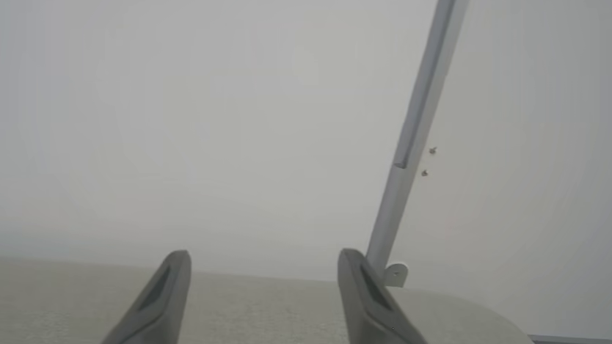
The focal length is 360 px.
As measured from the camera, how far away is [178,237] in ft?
1.89

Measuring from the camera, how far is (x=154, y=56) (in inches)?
18.81

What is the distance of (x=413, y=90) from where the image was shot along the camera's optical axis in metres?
0.57

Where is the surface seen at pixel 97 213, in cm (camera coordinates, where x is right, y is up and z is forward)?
(-33.0, -6.6, 53.4)

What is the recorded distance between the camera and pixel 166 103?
0.50 meters

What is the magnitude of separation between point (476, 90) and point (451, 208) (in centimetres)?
20.3

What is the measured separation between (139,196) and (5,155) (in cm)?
20.1

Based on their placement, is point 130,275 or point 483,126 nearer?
point 130,275

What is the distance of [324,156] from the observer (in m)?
0.57

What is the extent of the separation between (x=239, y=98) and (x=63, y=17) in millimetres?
250

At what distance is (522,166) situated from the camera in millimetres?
668

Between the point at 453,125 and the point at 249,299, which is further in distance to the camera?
the point at 453,125

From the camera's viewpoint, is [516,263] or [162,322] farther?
[516,263]

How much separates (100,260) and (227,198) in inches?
9.52

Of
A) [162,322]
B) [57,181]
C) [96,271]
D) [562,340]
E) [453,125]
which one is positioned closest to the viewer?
[162,322]

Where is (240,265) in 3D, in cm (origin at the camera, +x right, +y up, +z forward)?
(-11.5, -16.4, 61.5)

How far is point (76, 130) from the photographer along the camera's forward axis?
0.49 meters

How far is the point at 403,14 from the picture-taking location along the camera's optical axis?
0.53 metres

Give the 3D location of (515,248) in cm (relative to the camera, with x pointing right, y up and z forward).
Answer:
(39.1, -14.6, 72.8)

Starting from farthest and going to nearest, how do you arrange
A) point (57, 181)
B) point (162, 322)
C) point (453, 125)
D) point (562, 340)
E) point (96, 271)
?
point (562, 340) → point (453, 125) → point (57, 181) → point (96, 271) → point (162, 322)

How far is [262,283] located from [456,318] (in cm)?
22.8

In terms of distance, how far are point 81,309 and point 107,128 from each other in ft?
0.90

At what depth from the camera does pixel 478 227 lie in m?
0.70
